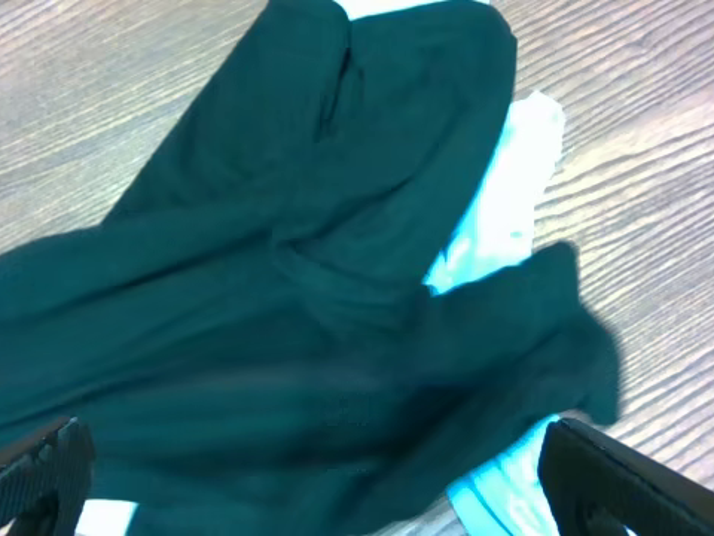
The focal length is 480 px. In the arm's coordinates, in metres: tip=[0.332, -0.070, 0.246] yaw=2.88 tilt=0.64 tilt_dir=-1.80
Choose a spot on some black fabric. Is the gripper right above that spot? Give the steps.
Black fabric: pixel (292, 392)
Going straight down, the gripper lands at: (324, 389)
Error right in the image ~ -0.023 m
Error up in the image ~ -0.002 m
Image right, in the arm's axes = (cos(yaw), sin(yaw)) = (cos(2.88), sin(2.88)) = (-0.966, 0.259)
Image up, in the arm's axes = (-sin(yaw), cos(yaw)) = (-0.259, -0.966)
Move = error right * image right + error up * image up = -0.023 * (-0.966, 0.259) + (-0.002) * (-0.259, -0.966) = (0.023, -0.004) m
Goal = tip + move = (0.332, -0.070) + (0.023, -0.004) = (0.355, -0.074) m
Distance to move = sqrt(0.023**2 + (-0.004)**2) = 0.023 m
Lined up (within 0.02 m)? 0.023 >= 0.02, so no
